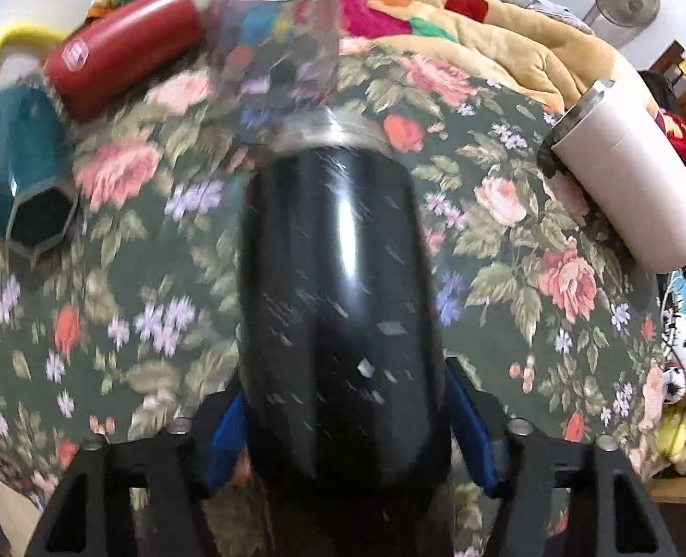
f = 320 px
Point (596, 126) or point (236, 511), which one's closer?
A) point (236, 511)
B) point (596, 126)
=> A)
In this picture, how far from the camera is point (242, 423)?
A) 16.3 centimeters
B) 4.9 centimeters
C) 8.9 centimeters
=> C)
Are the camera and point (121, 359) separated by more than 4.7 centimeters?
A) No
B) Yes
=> B)
